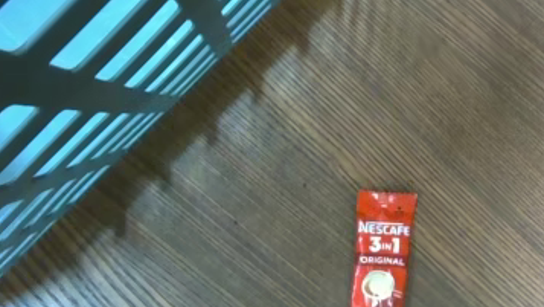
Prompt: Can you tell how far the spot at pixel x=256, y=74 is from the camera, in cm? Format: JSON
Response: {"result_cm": 29.2}

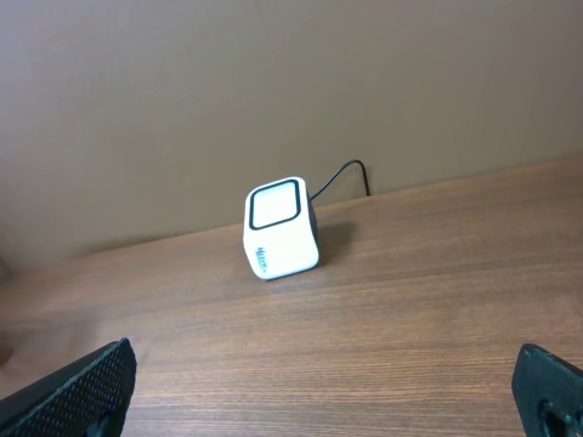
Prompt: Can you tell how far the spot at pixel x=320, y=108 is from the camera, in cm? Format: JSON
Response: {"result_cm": 58.7}

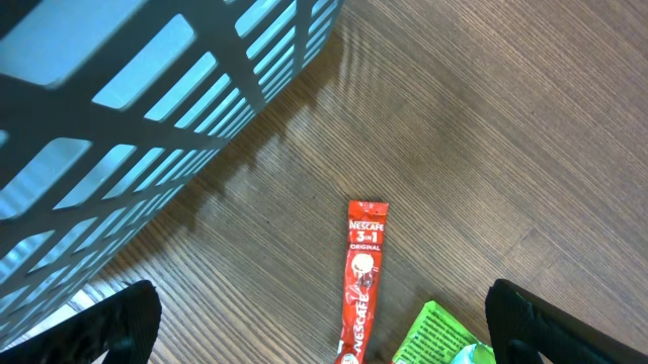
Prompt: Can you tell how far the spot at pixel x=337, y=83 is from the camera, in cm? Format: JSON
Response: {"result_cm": 29.0}

